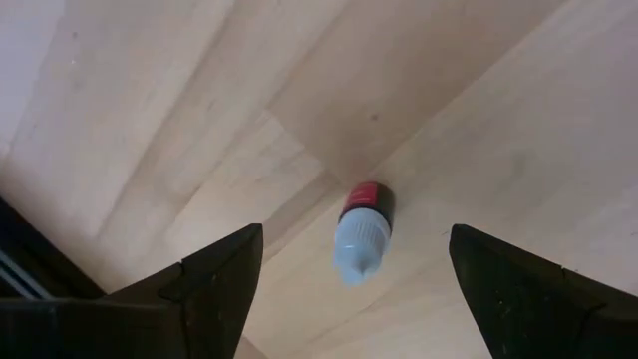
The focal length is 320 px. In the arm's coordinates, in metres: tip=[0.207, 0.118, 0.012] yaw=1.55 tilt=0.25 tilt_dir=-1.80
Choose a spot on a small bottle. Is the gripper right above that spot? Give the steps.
Small bottle: pixel (364, 227)
Spot straight below the gripper: (351, 239)
Offset right in the picture ≈ 0.005 m
Offset up in the picture ≈ 0.007 m
Picture right, in the arm's axes = (cos(yaw), sin(yaw)) = (cos(1.55), sin(1.55)) = (0.021, 1.000)
Picture up, in the arm's axes = (-sin(yaw), cos(yaw)) = (-1.000, 0.021)
Move = offset right * picture right + offset up * picture up = 0.005 * (0.021, 1.000) + 0.007 * (-1.000, 0.021) = (-0.007, 0.005) m
Goal = tip + move = (0.207, 0.118) + (-0.007, 0.005) = (0.200, 0.123) m
Length of the move = sqrt((-0.007)^2 + 0.005^2) = 0.009 m
Lined up (within 0.02 m)? 0.009 < 0.02, so yes
